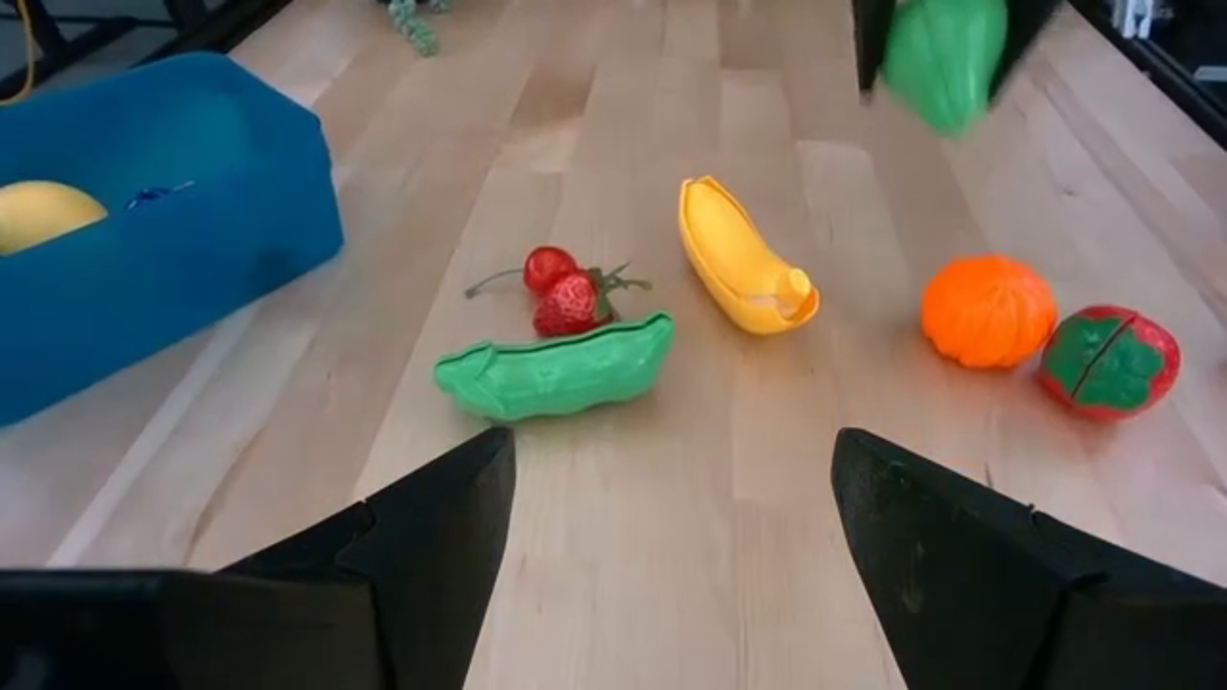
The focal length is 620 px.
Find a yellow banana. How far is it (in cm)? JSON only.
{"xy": [744, 257], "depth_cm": 26.7}
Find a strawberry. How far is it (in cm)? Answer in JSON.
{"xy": [558, 294], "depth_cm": 26.1}
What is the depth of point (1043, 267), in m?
0.317
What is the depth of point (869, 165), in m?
0.378
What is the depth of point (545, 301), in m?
0.268
